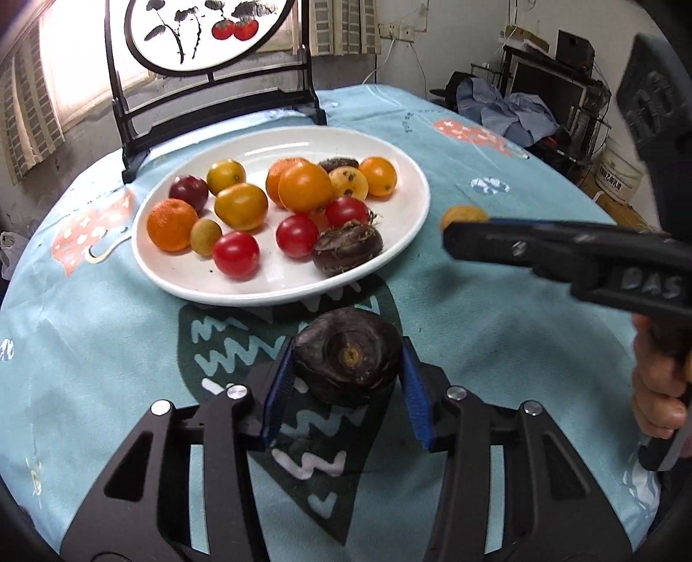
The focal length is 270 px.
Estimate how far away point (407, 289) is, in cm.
17.2
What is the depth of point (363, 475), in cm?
10.0
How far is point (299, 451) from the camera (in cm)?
10.7
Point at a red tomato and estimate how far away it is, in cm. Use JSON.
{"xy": [296, 233], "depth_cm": 16.4}
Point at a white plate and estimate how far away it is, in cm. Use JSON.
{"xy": [188, 276], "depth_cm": 16.3}
